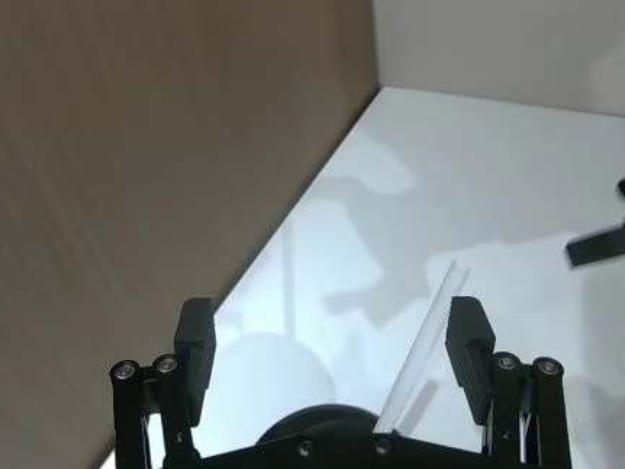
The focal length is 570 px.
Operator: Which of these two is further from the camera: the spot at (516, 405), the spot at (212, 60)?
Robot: spot at (212, 60)
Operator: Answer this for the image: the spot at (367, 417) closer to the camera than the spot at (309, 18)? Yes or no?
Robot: yes
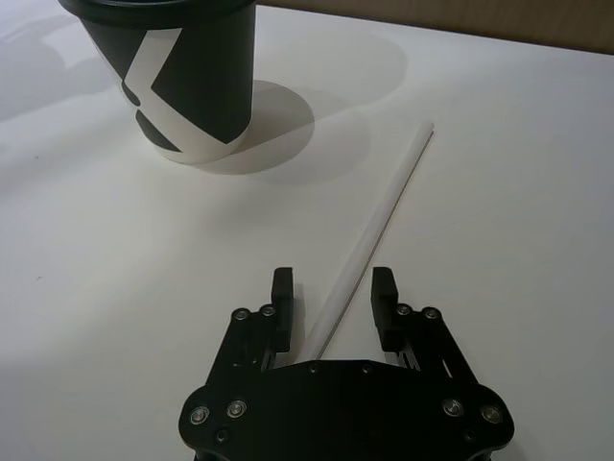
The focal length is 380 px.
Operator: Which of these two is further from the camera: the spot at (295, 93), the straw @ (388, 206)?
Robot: spot at (295, 93)
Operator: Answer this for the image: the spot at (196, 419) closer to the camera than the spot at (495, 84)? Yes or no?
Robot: yes
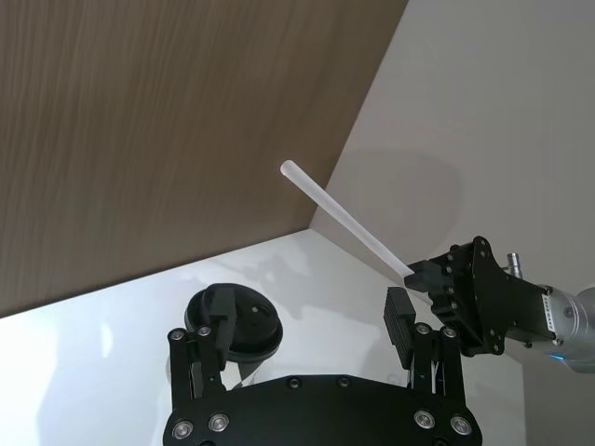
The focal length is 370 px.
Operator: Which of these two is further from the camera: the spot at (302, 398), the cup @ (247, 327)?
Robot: cup @ (247, 327)
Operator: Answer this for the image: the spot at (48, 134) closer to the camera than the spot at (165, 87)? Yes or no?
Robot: yes
